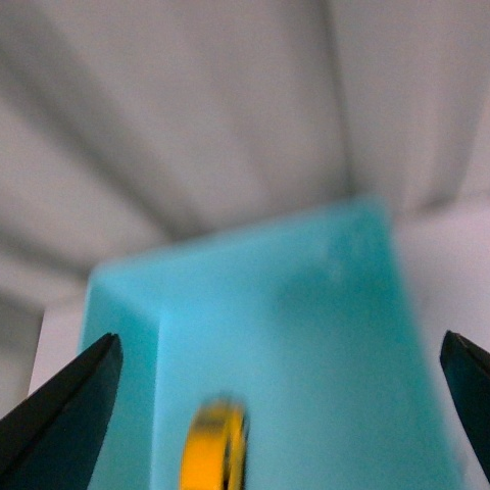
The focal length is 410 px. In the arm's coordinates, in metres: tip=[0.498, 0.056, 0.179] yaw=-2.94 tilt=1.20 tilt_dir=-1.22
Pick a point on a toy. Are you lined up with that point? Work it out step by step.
Toy: pixel (214, 448)
Where the gripper would land if it went straight down: (365, 480)
Offset right in the image ≈ -0.095 m
Offset up in the image ≈ 0.016 m
Image right, in the arm's axes = (cos(yaw), sin(yaw)) = (cos(-2.94), sin(-2.94)) = (-0.980, -0.200)
Image up, in the arm's axes = (-sin(yaw), cos(yaw)) = (0.200, -0.980)
Move = offset right · image right + offset up · image up = -0.095 · (-0.980, -0.200) + 0.016 · (0.200, -0.980) = (0.096, 0.003) m
Target = tip + move = (0.498, 0.056) + (0.096, 0.003) = (0.594, 0.059) m
Distance to move = √(0.096² + 0.003²) = 0.096 m
Lined up (within 0.02 m)? 0.096 ≥ 0.02, so no
